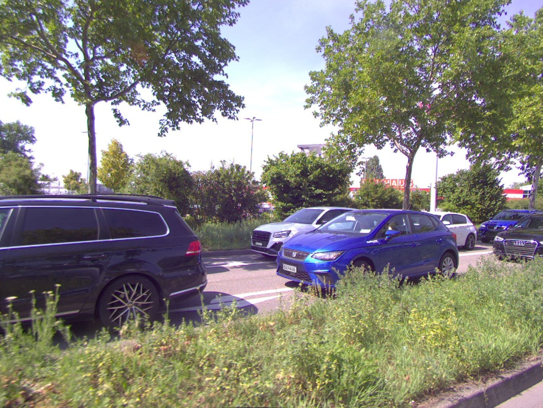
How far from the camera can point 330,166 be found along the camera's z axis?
2341 cm

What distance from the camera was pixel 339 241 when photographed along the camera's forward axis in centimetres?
560

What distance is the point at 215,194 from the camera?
66.2ft

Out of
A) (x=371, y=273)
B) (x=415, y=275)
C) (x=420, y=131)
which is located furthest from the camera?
(x=420, y=131)

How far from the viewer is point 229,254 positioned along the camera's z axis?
32.7 ft

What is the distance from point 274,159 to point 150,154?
31.3 feet

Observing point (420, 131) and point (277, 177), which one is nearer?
point (420, 131)

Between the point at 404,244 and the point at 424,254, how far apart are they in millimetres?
697

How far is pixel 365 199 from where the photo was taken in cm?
2828

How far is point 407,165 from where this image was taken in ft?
58.7

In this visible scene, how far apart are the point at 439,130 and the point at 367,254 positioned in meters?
14.6

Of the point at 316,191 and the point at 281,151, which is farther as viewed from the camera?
the point at 281,151

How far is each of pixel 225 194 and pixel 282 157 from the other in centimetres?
602

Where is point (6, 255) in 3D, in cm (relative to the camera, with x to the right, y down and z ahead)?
(-254, 47, 309)

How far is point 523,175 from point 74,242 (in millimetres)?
34756

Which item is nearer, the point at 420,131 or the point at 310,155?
the point at 420,131

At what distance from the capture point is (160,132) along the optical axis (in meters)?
11.6

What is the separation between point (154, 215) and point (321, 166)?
64.5 feet

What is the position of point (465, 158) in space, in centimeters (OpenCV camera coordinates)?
(1590, -356, 2834)

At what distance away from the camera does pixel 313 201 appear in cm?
2175

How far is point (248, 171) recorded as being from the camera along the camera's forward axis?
2089 centimetres

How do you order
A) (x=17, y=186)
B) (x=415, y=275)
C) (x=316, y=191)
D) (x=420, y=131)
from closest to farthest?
(x=415, y=275) → (x=17, y=186) → (x=420, y=131) → (x=316, y=191)

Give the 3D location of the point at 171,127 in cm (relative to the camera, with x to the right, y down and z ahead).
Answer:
(-351, -258, 1164)
